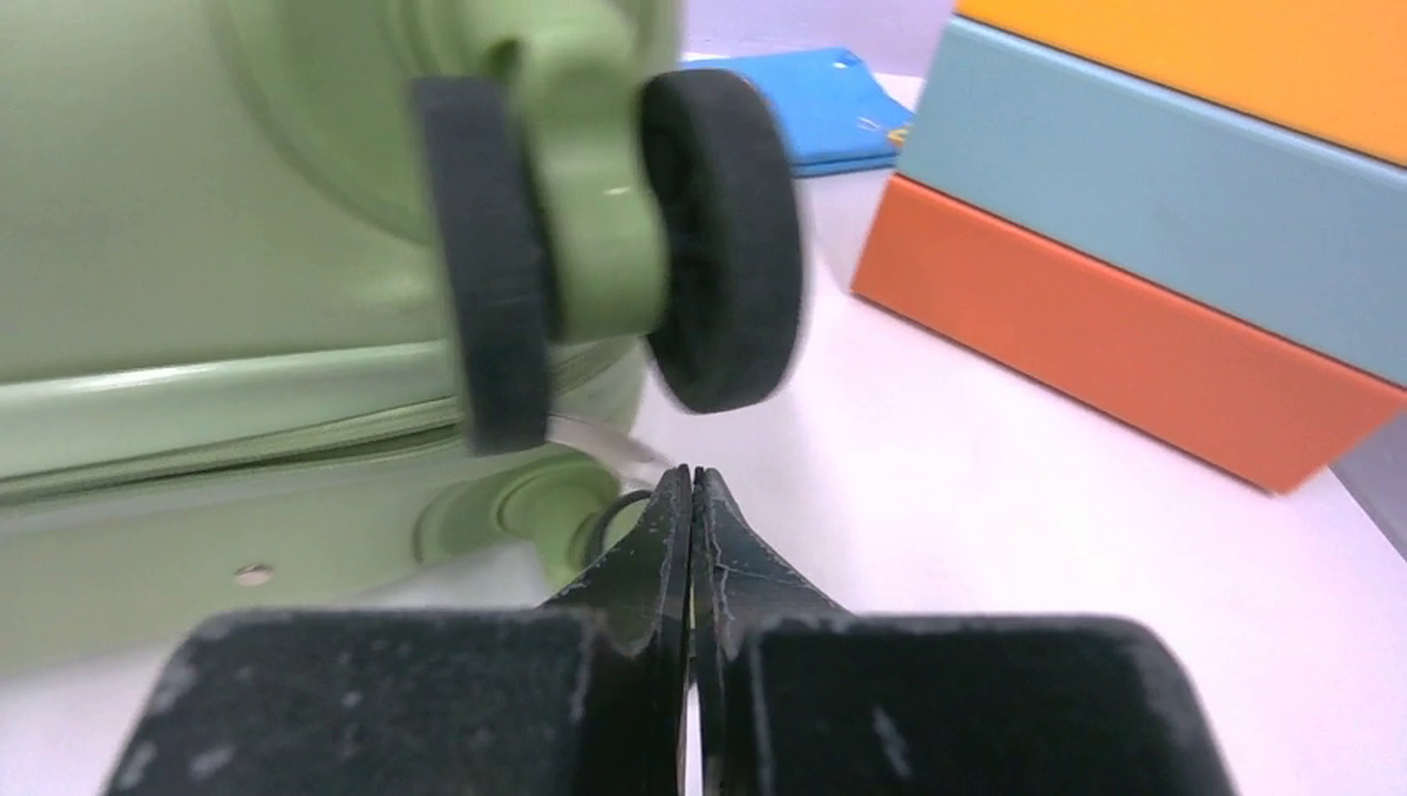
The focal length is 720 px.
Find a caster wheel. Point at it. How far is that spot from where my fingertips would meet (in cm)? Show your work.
Where the fingertips would meet: at (692, 481), depth ≈ 15.0 cm
Caster wheel: at (710, 140), depth ≈ 9.4 cm
Ahead = object depth − fingertip depth = 9.4 − 15.0 = -5.6 cm
Right of the fingertips ≈ 0.3 cm
Down from the fingertips ≈ -5.1 cm
Total distance = √(ahead² + right² + down²) = √((-5.6)² + 0.3² + (-5.1)²) = 7.6 cm
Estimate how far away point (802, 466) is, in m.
0.315
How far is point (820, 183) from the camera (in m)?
0.477
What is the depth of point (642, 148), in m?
0.106
